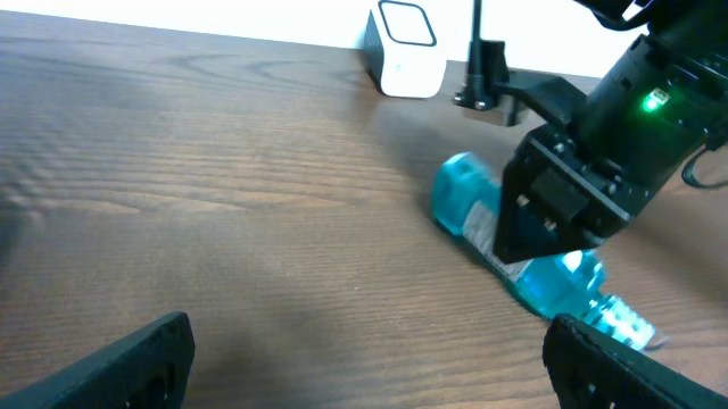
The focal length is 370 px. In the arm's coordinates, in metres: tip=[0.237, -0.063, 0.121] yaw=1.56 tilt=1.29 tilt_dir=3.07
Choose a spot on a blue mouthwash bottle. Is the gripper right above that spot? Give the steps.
Blue mouthwash bottle: pixel (554, 282)
Spot straight below the gripper: below the image
Error right in the image ≈ 0.155 m
Error up in the image ≈ 0.105 m
Image right, in the arm's axes = (cos(yaw), sin(yaw)) = (cos(1.56), sin(1.56)) = (0.011, 1.000)
Image up, in the arm's axes = (-sin(yaw), cos(yaw)) = (-1.000, 0.011)
Move = error right × image right + error up × image up = 0.155 × (0.011, 1.000) + 0.105 × (-1.000, 0.011) = (-0.103, 0.156) m
Goal = tip + move = (0.237, -0.063) + (-0.103, 0.156) = (0.134, 0.093) m
Length of the move = √((-0.103)² + 0.156²) = 0.187 m
Lined up (within 0.02 m)? 0.187 ≥ 0.02, so no
